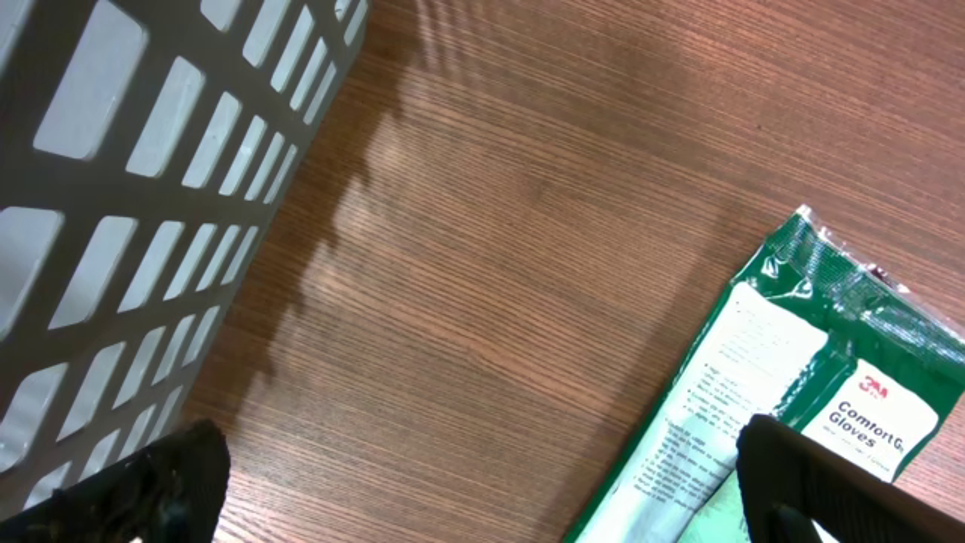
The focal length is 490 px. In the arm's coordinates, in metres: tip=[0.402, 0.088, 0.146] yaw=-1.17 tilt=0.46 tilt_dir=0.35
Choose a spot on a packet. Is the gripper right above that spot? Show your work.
Packet: at (822, 352)
Going straight down, the gripper lands at: (474, 340)
Error right in the picture: about 0.175 m
Error up in the picture: about -0.004 m
Picture right, in the arm's axes = (cos(yaw), sin(yaw)) = (cos(-1.17), sin(-1.17)) = (0.390, -0.921)
Picture up, in the arm's axes = (-sin(yaw), cos(yaw)) = (0.921, 0.390)
Move = error right * picture right + error up * picture up = 0.175 * (0.390, -0.921) + (-0.004) * (0.921, 0.390) = (0.065, -0.163) m
New position = tip + move = (0.402, 0.088) + (0.065, -0.163) = (0.467, -0.075) m
Distance to move = sqrt(0.065^2 + (-0.163)^2) = 0.175 m
Lined up (within 0.02 m)? 0.175 >= 0.02, so no
